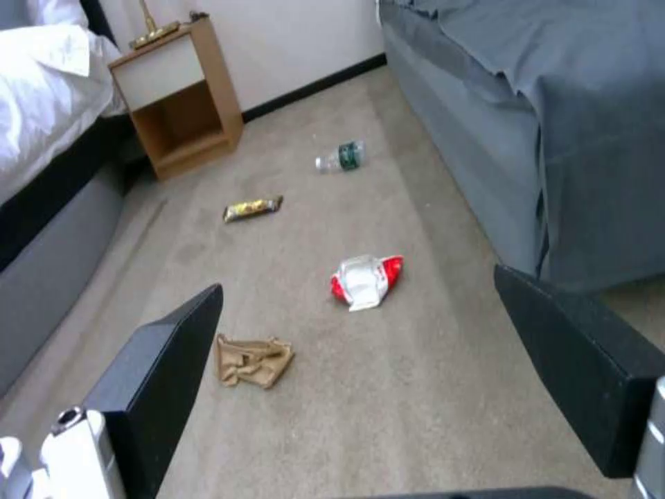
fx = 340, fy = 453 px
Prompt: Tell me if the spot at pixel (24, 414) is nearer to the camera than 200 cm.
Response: Yes.

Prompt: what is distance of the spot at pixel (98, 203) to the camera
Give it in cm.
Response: ~133.5 cm.

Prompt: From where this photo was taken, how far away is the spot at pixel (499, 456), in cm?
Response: ~45.0 cm.

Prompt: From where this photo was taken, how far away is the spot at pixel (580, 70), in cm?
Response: ~38.4 cm.

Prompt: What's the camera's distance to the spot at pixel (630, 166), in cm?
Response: ~38.9 cm.

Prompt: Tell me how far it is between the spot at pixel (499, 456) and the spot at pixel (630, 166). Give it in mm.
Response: ~308 mm.

